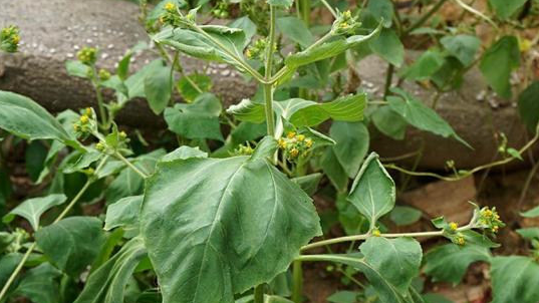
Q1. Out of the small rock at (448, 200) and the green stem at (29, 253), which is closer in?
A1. green stem

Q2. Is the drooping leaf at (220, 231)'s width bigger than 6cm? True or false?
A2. true

